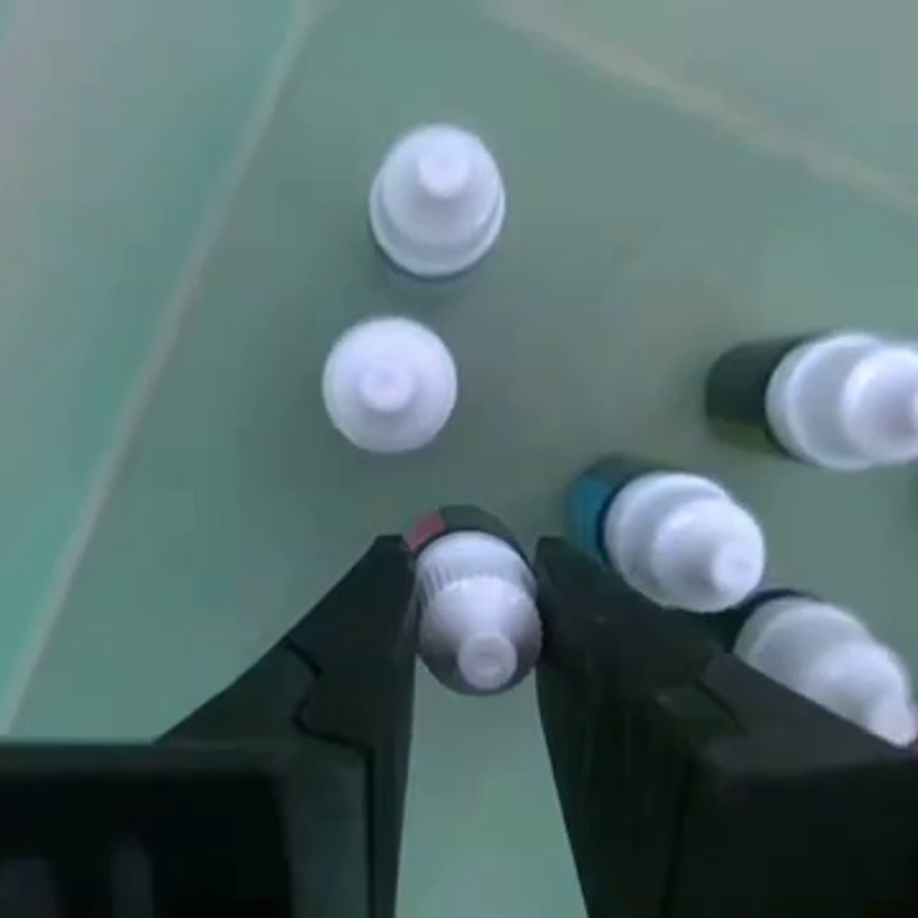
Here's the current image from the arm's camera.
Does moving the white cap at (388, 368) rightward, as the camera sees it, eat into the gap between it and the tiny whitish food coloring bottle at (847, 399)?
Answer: Yes
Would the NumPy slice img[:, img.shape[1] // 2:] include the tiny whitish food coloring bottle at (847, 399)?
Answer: Yes
